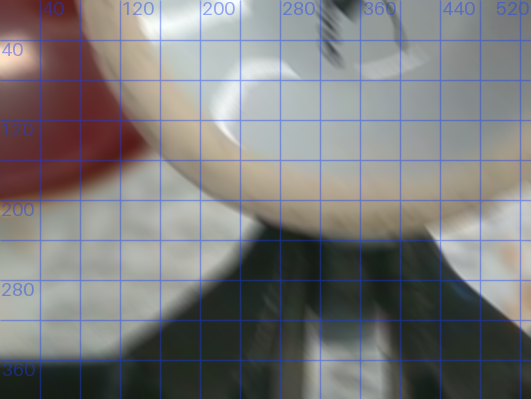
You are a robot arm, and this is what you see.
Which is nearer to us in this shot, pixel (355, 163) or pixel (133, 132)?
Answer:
pixel (355, 163)
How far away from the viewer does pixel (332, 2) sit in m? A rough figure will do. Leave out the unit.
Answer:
0.10
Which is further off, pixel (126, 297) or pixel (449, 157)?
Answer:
pixel (126, 297)
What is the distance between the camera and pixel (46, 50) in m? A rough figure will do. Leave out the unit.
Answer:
0.39
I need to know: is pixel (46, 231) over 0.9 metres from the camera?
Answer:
No.
